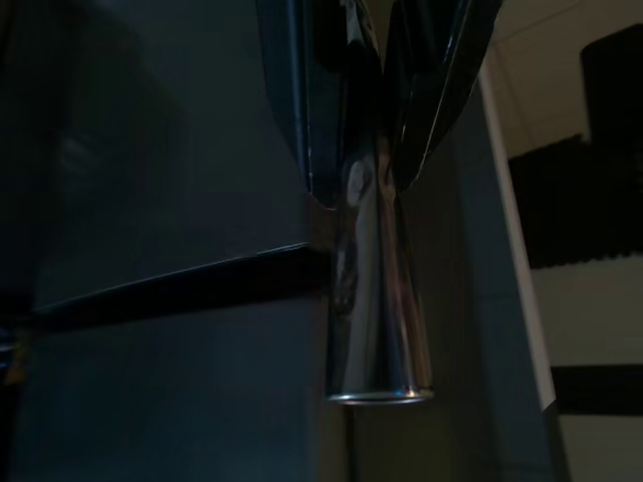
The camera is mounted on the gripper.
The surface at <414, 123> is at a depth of 8 cm.
